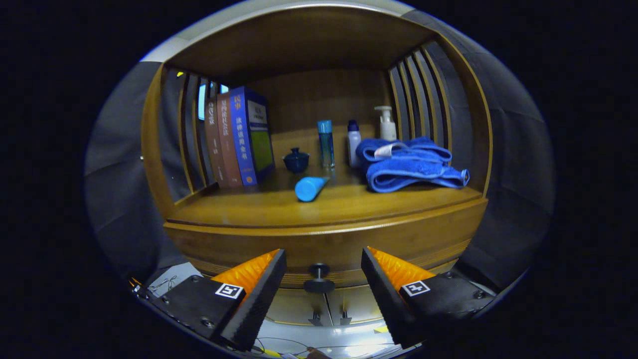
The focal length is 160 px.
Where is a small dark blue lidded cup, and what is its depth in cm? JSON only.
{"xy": [296, 160], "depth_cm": 38.9}
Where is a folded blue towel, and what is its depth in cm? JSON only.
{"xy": [411, 164], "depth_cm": 20.5}
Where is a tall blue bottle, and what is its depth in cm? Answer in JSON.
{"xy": [326, 142], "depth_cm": 39.9}
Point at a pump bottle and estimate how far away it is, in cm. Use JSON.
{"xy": [386, 123], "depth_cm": 39.0}
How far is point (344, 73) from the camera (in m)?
0.403
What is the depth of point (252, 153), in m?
0.348
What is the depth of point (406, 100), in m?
0.340
